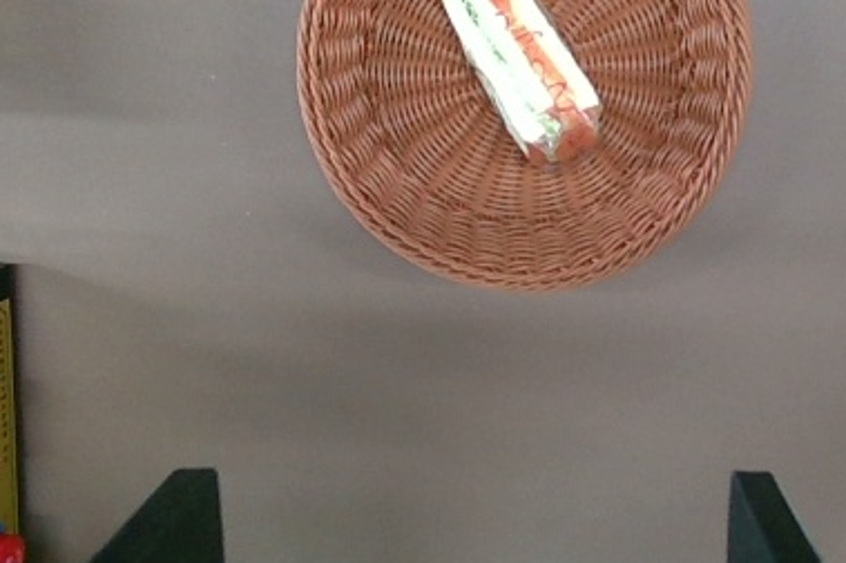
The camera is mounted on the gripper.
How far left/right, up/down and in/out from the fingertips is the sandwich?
0 cm right / 8 cm up / 37 cm forward
